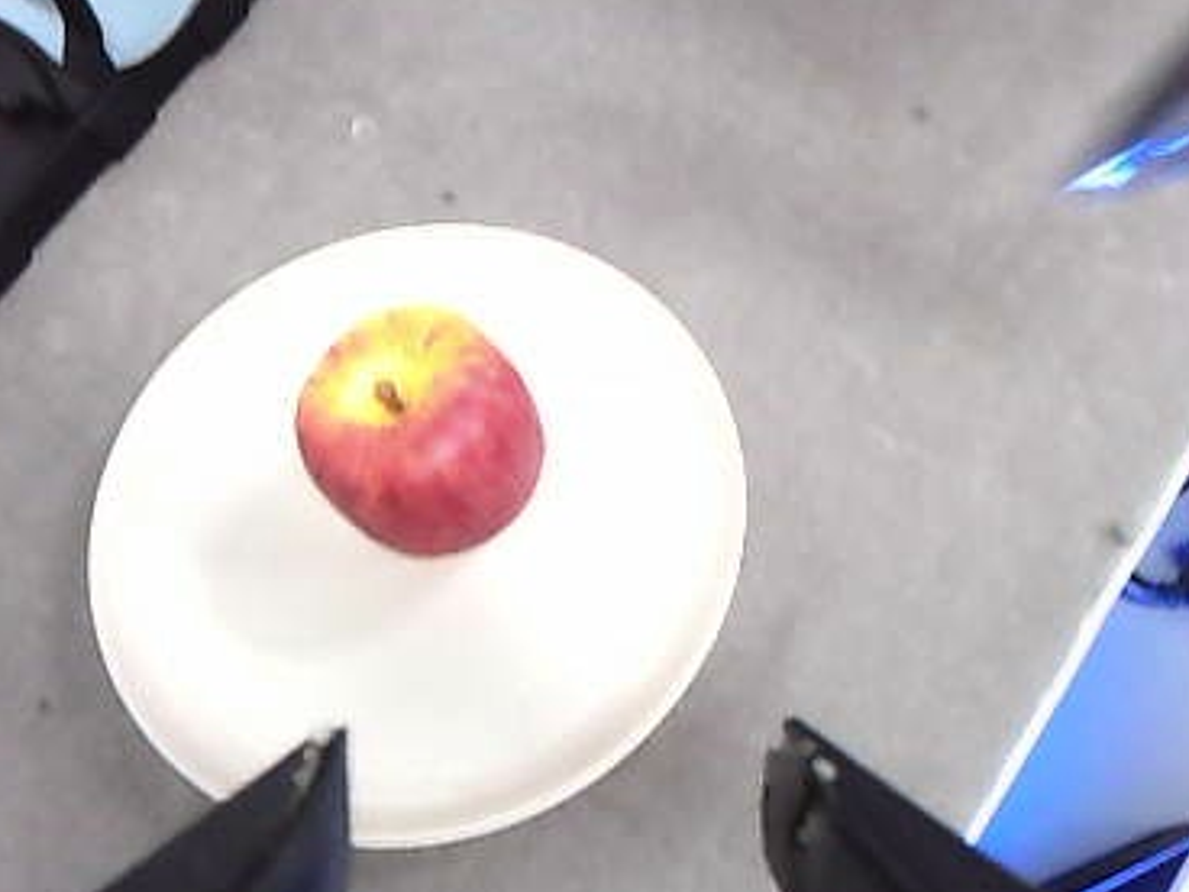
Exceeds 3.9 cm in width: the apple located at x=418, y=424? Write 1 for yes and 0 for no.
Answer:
1
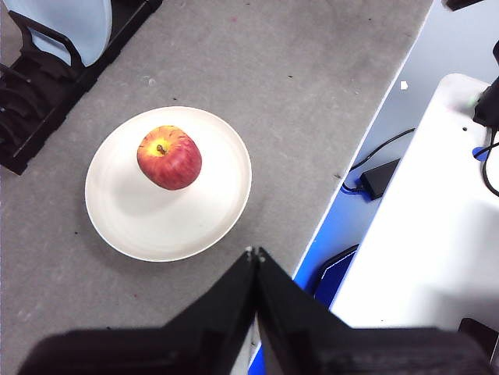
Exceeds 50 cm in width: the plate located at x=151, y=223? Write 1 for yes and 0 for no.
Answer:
0
